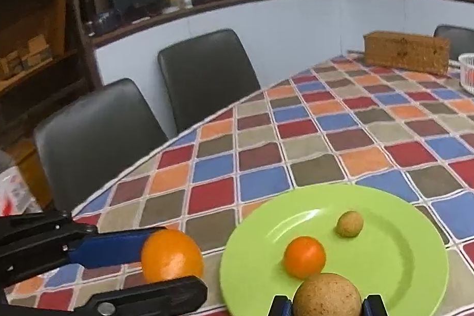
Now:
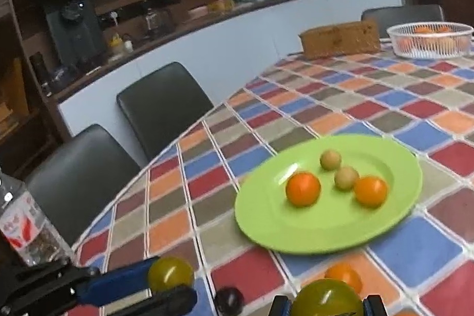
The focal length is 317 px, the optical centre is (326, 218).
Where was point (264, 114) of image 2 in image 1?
[299, 122]
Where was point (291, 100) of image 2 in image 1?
[334, 112]
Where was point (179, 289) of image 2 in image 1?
moved
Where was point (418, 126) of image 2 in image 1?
[462, 197]
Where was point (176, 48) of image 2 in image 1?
[234, 14]
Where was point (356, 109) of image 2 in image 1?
[400, 149]
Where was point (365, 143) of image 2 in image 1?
[395, 211]
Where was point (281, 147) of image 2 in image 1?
[301, 179]
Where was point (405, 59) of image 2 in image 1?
[470, 95]
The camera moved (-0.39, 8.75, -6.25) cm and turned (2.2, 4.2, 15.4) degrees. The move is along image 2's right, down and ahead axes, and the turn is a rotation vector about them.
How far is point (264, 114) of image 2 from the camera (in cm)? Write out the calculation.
Same point in image 1: (299, 122)
Lens distortion: too large to triangulate
Estimated depth ≈ 63.4 cm
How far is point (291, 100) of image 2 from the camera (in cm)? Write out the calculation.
Same point in image 1: (334, 112)
Lens distortion: too large to triangulate
Estimated depth ≈ 67.1 cm
